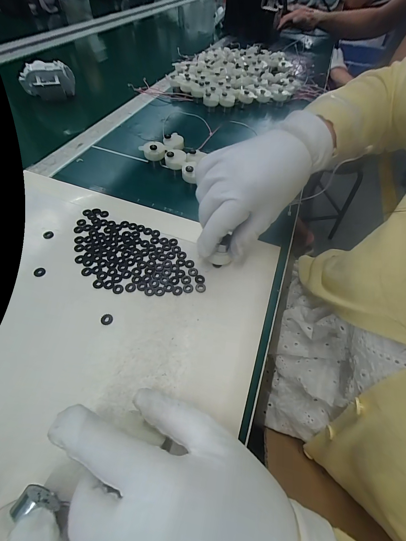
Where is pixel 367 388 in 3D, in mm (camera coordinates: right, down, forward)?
(130, 93, 184)

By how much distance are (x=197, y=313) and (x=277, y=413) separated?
187 millimetres

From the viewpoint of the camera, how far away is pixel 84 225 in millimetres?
288

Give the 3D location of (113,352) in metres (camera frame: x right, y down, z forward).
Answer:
(-0.079, 0.073, 0.207)

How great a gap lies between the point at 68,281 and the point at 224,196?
0.180 m

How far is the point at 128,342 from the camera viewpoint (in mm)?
213

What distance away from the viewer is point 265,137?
212 millimetres

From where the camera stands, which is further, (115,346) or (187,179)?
(187,179)

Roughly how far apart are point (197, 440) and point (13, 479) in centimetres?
12.7

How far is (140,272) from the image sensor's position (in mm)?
254

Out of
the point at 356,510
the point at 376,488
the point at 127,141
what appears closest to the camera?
the point at 376,488

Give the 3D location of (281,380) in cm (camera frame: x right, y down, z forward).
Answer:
(10.9, 15.4, 32.6)

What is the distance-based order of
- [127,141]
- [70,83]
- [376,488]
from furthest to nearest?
[70,83], [127,141], [376,488]

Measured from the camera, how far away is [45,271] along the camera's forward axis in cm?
24.9

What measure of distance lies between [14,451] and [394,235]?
32.6 cm

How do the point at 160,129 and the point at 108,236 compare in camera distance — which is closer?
the point at 108,236

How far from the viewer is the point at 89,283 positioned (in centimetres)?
24.3

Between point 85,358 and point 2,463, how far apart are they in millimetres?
79

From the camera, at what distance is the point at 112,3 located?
105.8 cm

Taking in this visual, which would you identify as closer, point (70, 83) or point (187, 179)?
point (187, 179)

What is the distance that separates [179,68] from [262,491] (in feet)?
2.444

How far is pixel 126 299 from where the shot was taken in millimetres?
236

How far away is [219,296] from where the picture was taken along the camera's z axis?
0.798 ft
